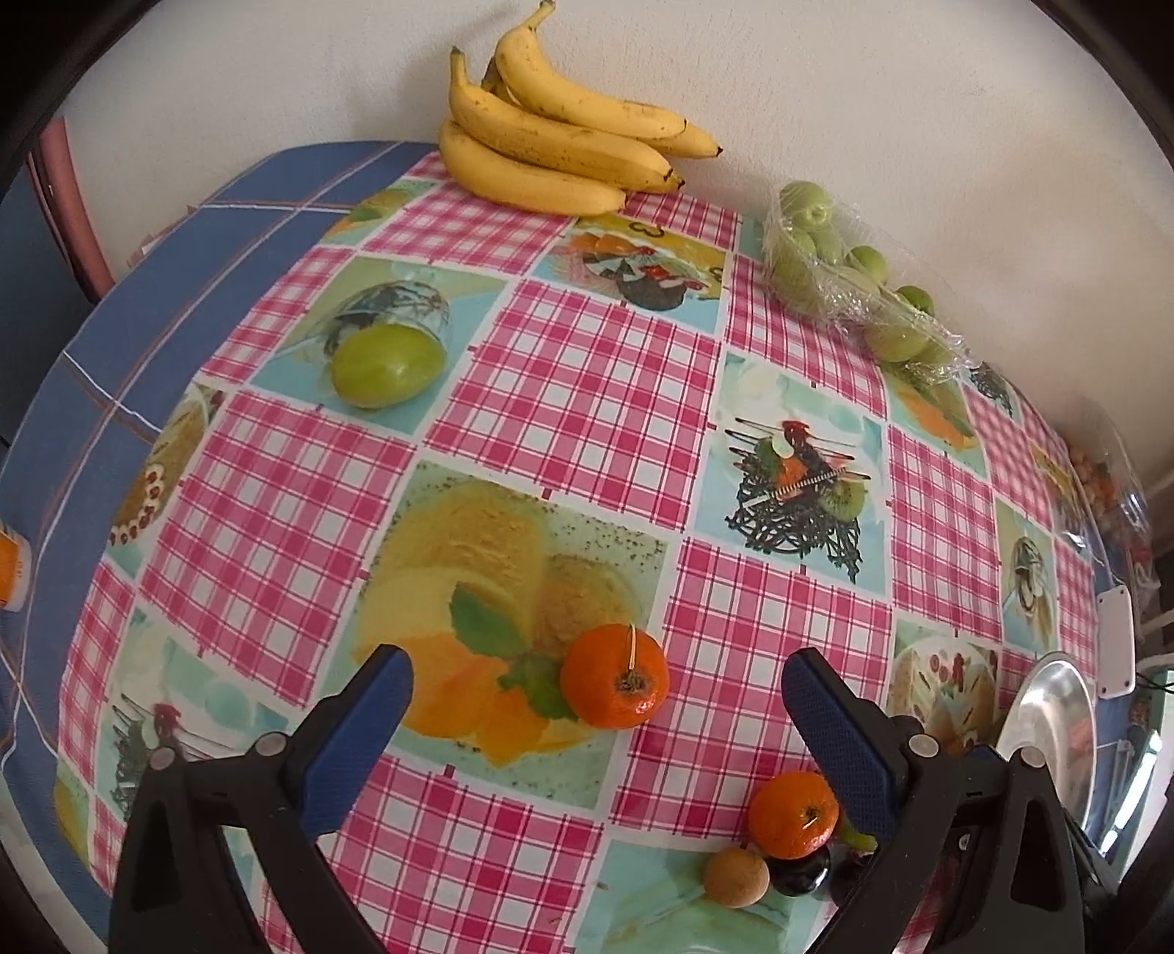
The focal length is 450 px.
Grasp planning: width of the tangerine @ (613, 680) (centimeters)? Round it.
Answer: Approx. 4 centimeters
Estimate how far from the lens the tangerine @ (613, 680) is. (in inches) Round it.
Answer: Approx. 5 inches
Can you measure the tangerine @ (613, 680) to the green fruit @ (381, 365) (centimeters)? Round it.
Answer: Approx. 15 centimeters
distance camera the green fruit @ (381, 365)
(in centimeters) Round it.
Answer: Approx. 17 centimeters
